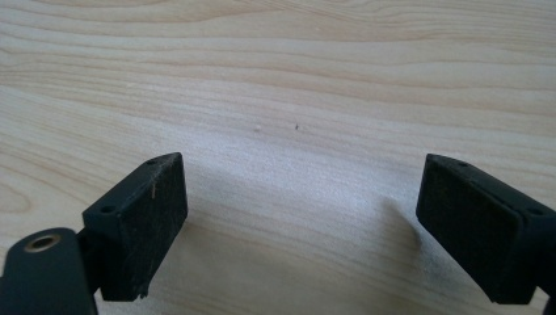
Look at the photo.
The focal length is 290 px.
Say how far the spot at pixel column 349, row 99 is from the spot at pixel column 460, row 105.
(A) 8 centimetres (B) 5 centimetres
B
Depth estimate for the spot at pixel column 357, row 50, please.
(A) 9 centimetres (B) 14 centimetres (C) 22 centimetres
B
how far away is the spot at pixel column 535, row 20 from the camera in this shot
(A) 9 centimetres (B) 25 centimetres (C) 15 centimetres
C
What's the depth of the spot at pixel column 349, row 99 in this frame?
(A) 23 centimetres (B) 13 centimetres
B
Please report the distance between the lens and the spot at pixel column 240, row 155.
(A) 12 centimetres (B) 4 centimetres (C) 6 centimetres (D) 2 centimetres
A
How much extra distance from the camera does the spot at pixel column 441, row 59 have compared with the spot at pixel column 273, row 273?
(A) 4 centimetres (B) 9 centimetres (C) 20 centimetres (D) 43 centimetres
A
